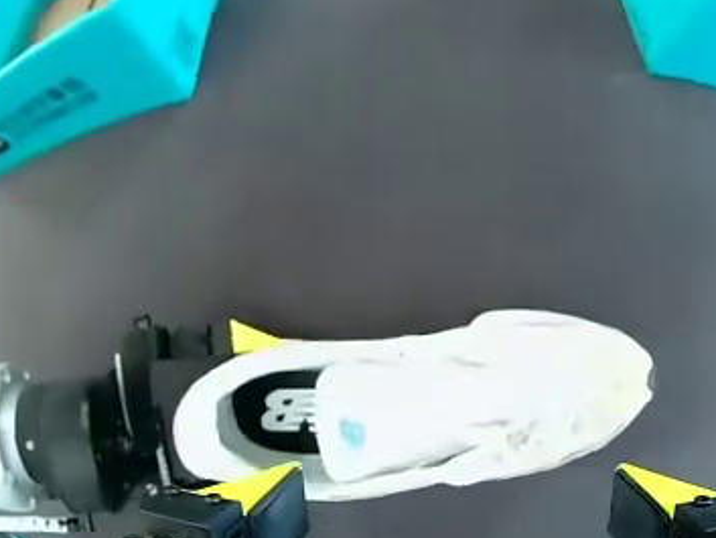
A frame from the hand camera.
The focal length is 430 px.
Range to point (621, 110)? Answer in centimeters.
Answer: Roughly 29.2 centimeters from the viewpoint.
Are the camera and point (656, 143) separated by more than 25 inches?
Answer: no
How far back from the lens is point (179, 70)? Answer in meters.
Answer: About 0.321 meters from the camera.
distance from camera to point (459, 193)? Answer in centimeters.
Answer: Close to 30.2 centimeters.
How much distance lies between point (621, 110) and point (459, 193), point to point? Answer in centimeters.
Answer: About 16.4 centimeters apart.
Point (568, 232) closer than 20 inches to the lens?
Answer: yes
